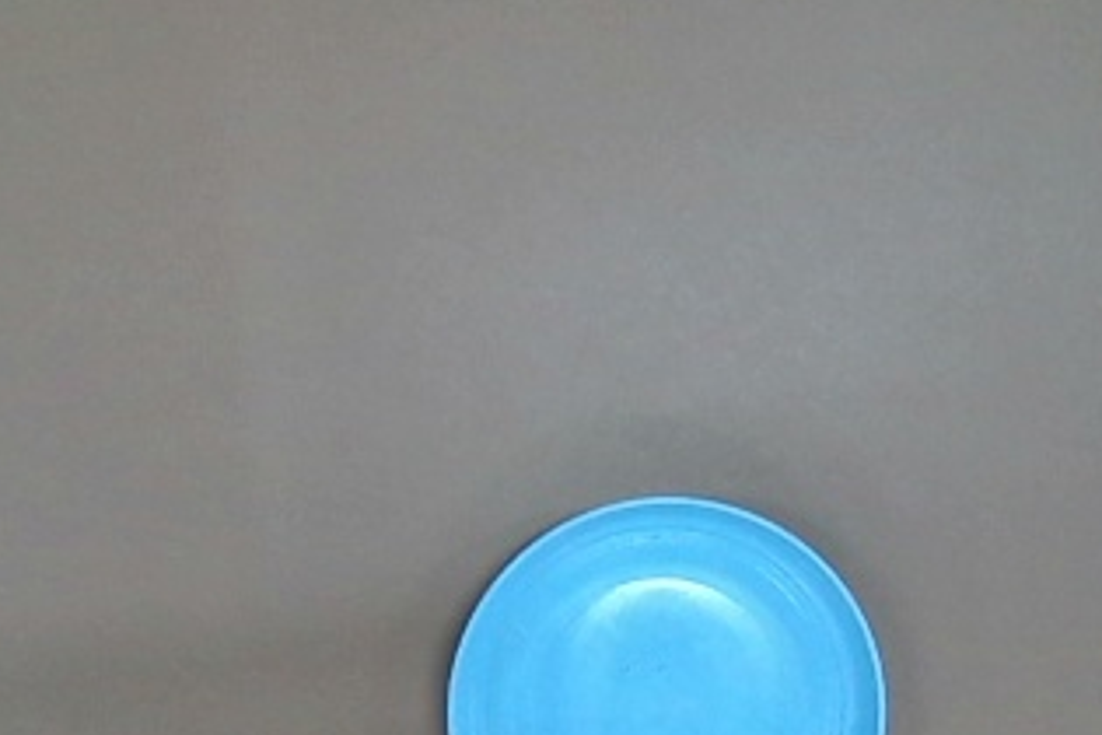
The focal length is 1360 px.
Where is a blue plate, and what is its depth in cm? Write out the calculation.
Position in the image: (669, 677)
Edges: (449, 712), (883, 712)
Size in the image = 883 − 449 = 434 px
True size ≈ 19.7 cm
Distance from the camera = focal length × true size / size in the image = 1360 × 19.7 / 434 = 61.7 cm
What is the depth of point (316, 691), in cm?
63.4
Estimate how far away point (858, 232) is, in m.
0.617
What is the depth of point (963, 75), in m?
0.611
